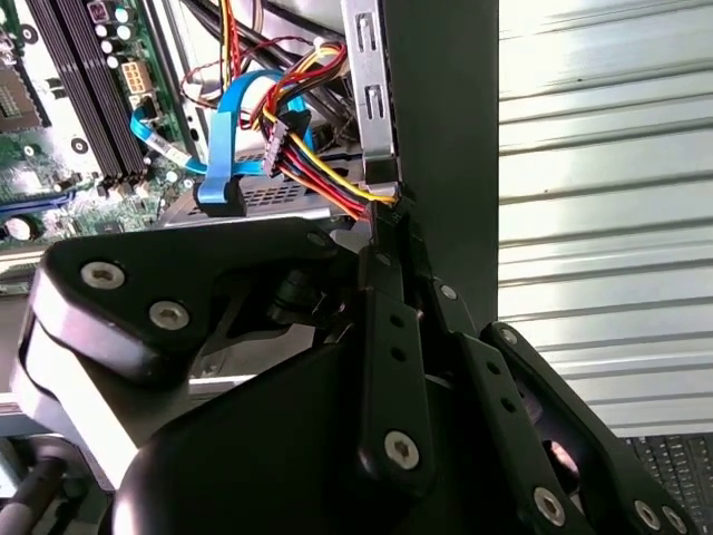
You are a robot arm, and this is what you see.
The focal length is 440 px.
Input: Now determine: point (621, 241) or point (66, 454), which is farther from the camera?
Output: point (66, 454)
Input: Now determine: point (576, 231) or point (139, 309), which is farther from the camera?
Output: point (576, 231)
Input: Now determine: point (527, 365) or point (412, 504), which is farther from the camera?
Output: point (527, 365)
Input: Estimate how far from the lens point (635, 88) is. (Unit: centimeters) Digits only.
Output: 30.5
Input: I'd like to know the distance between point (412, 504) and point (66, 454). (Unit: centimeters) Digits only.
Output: 61.8
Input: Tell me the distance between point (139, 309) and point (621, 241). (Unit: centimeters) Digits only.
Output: 39.2
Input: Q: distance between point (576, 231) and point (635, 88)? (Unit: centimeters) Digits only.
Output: 11.3
